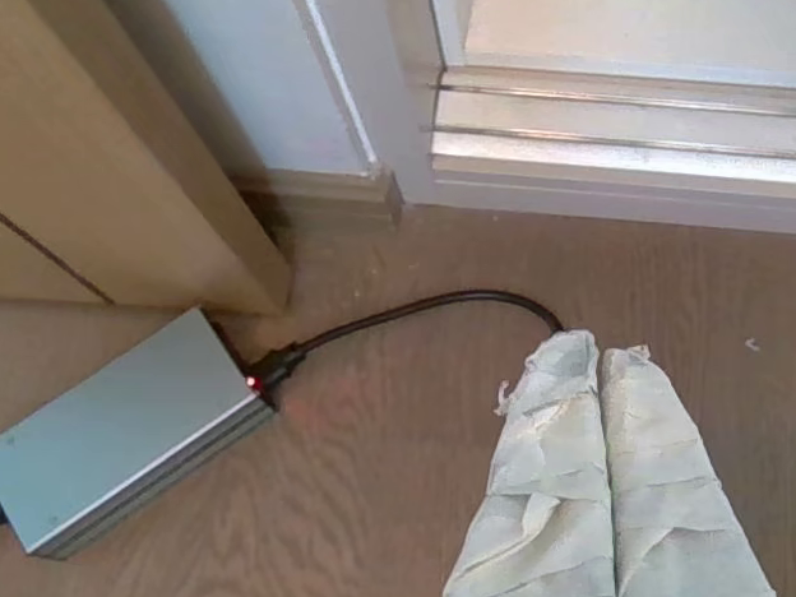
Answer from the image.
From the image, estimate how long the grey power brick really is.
211 mm.

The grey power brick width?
109 mm.

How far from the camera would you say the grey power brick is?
666 mm.

